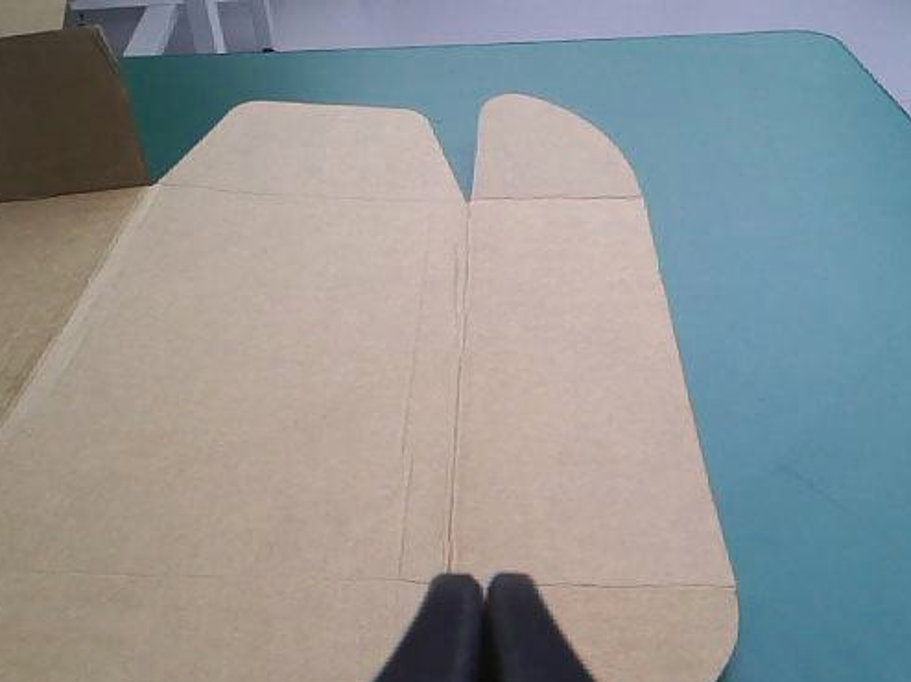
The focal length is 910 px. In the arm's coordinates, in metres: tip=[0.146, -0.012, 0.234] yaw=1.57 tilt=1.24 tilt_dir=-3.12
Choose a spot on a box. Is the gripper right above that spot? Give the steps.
Box: pixel (255, 369)
Where the gripper would land: below the picture
Offset right in the picture ≈ -0.093 m
Offset up in the picture ≈ 0.207 m
Picture right, in the arm's axes = (cos(yaw), sin(yaw)) = (cos(1.57), sin(1.57)) = (0.001, 1.000)
Picture up, in the arm's axes = (-sin(yaw), cos(yaw)) = (-1.000, 0.001)
Move = offset right × picture right + offset up × picture up = -0.093 × (0.001, 1.000) + 0.207 × (-1.000, 0.001) = (-0.207, -0.093) m
New position = tip + move = (0.146, -0.012) + (-0.207, -0.093) = (-0.061, -0.105) m
Distance to move = √((-0.207)² + (-0.093)²) = 0.227 m
Lined up (within 0.02 m)? 0.227 ≥ 0.02, so no
